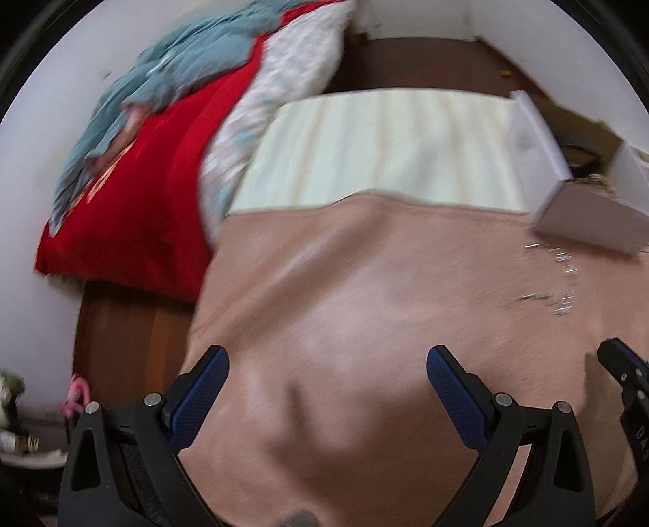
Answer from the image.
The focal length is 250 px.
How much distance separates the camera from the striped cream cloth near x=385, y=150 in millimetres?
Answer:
224mm
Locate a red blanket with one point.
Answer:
x=134, y=211
